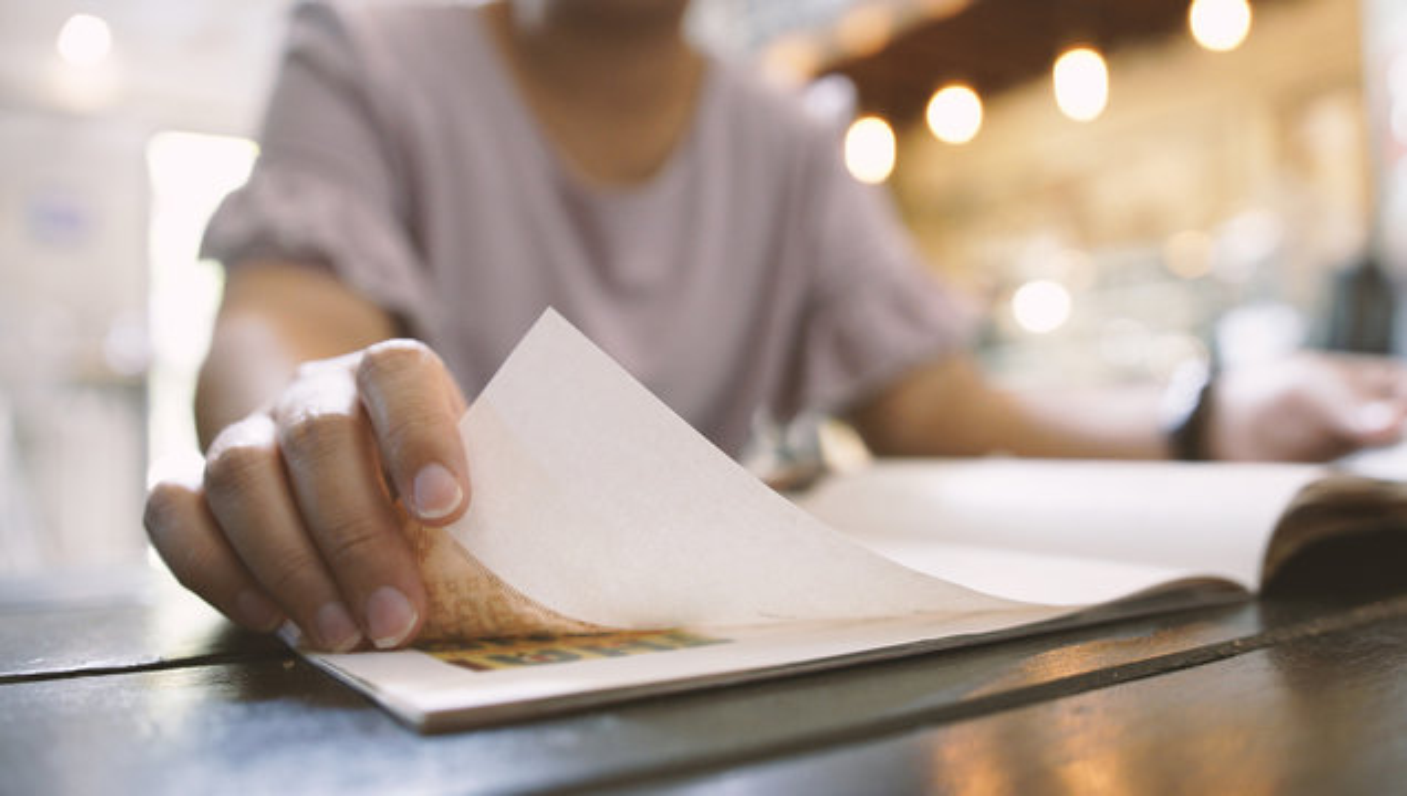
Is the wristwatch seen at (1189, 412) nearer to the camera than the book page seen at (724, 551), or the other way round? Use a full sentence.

Of the book page seen at (724, 551) and the wristwatch seen at (1189, 412), the one in front from the camera's view is the book page.

